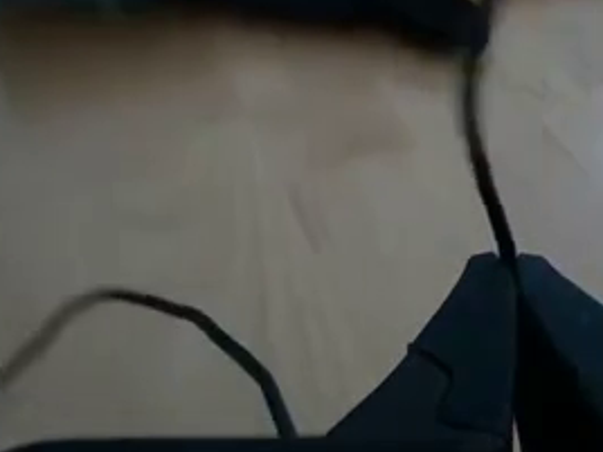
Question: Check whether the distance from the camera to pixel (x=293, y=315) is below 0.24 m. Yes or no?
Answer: Yes.

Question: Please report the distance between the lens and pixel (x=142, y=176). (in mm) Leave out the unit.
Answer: 214

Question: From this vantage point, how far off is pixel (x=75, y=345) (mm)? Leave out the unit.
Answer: 183

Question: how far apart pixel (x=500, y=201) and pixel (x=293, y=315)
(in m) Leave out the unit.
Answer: 0.069

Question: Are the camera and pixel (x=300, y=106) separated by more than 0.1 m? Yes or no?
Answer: Yes.

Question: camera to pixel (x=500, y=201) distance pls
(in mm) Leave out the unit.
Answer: 207

